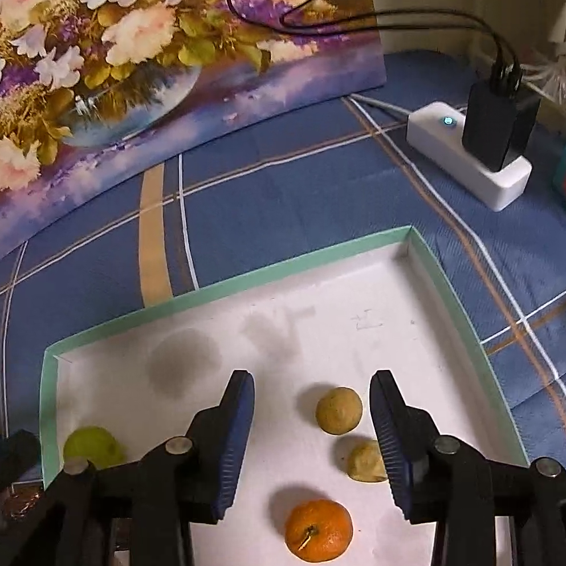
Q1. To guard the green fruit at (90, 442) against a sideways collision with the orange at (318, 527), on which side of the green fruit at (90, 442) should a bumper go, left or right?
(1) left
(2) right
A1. 2

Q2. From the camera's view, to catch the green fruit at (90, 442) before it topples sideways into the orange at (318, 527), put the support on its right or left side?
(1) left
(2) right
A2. 2

